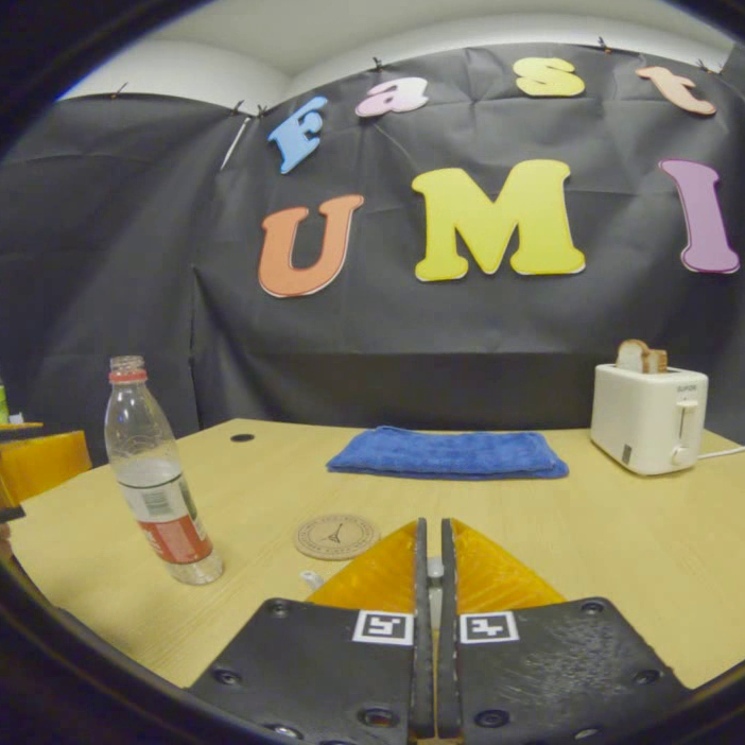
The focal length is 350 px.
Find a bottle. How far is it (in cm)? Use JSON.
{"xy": [139, 438], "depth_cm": 18.4}
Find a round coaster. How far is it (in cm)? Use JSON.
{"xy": [336, 536], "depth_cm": 32.2}
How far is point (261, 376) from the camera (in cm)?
85.2
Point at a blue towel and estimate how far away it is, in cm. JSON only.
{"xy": [394, 451], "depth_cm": 54.5}
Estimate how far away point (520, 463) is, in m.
0.477
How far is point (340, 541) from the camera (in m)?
0.312
